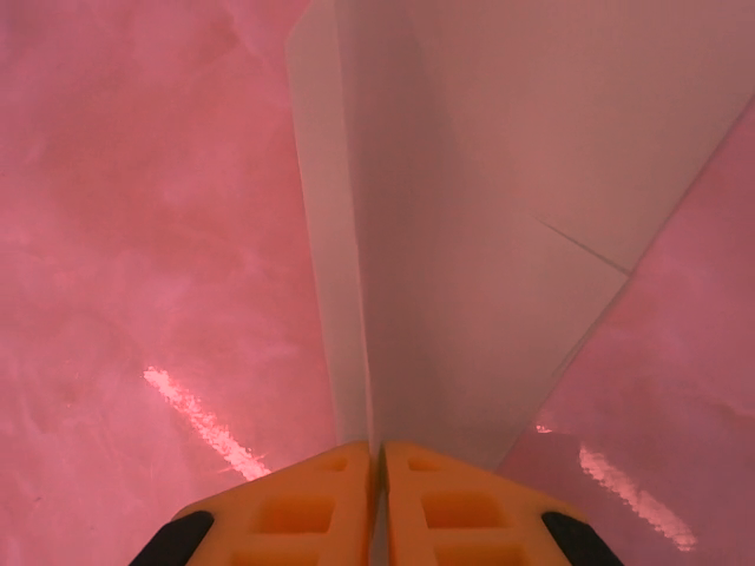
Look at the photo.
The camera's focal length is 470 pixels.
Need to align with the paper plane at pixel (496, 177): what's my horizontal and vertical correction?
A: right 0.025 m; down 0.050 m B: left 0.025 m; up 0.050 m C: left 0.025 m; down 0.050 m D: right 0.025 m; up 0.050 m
D: right 0.025 m; up 0.050 m
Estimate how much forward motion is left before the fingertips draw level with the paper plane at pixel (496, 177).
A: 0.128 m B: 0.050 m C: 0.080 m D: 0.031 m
D: 0.031 m
